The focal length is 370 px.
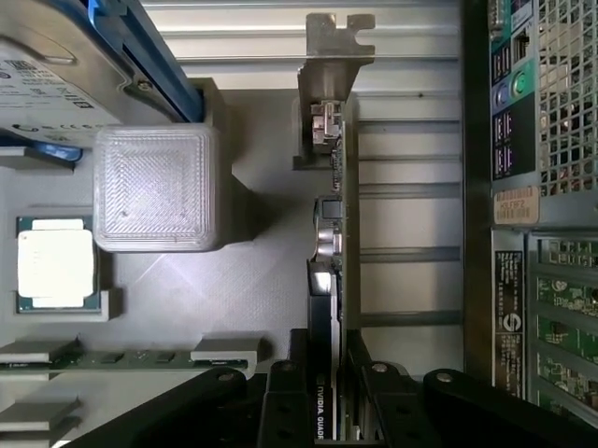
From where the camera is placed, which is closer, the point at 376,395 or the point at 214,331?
the point at 376,395

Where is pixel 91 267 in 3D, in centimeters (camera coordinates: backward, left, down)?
(-20.2, 11.5, 2.2)

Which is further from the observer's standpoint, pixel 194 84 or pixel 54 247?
pixel 54 247

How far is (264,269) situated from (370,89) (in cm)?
12.7

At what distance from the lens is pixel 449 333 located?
22.4 cm

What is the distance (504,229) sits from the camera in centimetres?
20.1

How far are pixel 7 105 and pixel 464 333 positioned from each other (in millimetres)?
244

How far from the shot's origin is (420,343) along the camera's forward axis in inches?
8.80

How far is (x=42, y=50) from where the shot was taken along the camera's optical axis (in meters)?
0.11

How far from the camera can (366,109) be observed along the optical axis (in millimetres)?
225

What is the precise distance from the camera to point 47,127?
169 millimetres

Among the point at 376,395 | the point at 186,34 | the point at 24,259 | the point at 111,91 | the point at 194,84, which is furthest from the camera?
the point at 186,34

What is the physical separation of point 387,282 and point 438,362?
0.191 feet

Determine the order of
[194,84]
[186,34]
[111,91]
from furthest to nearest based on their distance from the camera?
[186,34], [194,84], [111,91]

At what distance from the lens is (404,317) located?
0.734 ft

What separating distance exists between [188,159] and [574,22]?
16.2 centimetres

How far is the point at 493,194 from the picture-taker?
0.20 meters

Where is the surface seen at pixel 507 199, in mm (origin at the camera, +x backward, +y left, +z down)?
(-189, -108, -15)

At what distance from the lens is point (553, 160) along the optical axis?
0.16 metres

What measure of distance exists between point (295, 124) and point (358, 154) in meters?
0.04

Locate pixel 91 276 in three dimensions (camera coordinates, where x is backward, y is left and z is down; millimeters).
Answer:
(-202, 115, 27)

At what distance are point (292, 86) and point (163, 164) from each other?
164mm
